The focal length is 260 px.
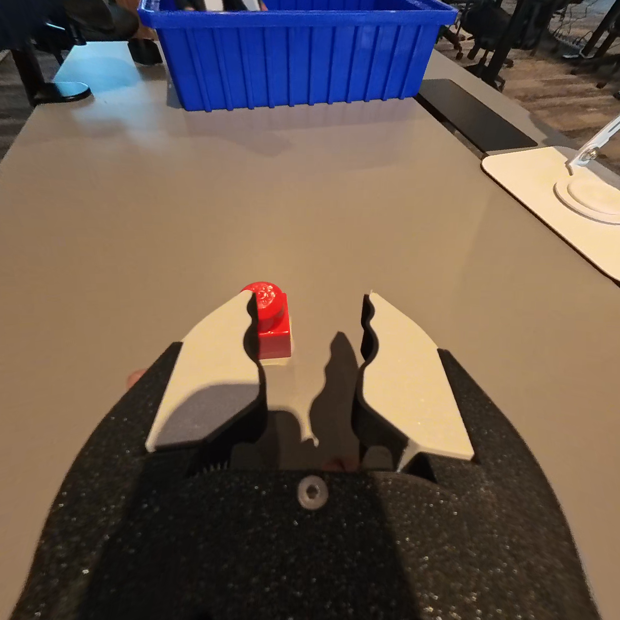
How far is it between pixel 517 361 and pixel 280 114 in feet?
1.441

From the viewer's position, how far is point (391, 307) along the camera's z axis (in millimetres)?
115

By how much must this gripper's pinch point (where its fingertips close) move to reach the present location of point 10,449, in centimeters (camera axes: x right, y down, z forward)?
(-17.7, 9.0, 0.9)

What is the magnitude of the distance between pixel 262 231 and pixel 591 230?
13.69 inches

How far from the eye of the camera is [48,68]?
206.8 cm

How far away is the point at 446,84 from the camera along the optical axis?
487 mm

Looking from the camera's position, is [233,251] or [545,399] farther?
[233,251]

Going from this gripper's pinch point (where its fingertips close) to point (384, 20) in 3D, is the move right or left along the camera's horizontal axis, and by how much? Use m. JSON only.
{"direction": "right", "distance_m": 0.100}

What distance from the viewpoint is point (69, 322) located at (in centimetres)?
19.8

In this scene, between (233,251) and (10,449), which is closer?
(10,449)

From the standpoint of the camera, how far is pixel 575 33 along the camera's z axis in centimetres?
344.1

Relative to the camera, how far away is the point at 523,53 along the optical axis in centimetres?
319.4

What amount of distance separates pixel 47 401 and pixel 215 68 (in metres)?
0.431

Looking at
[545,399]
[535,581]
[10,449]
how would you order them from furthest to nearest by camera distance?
[545,399], [10,449], [535,581]

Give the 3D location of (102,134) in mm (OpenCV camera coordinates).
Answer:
(-274, -231, 343)

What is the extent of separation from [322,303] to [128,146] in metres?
0.335

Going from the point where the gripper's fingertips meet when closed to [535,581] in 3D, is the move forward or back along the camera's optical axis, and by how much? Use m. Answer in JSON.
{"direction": "back", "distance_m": 0.102}

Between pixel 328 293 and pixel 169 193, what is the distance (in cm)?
21.3

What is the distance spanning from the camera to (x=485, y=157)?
1.138 feet

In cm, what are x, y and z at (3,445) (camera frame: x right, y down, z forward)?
(-18.1, 8.0, 15.4)

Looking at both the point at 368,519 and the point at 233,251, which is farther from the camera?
the point at 233,251

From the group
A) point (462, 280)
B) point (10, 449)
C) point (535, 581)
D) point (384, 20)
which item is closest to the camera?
point (535, 581)

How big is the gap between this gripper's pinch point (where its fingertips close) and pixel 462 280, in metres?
0.168

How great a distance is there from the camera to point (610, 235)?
0.273 metres

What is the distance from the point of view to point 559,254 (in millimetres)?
260

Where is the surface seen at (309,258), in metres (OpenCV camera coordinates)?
(0.000, -0.048, 0.244)

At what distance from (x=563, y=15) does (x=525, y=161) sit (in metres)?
5.927
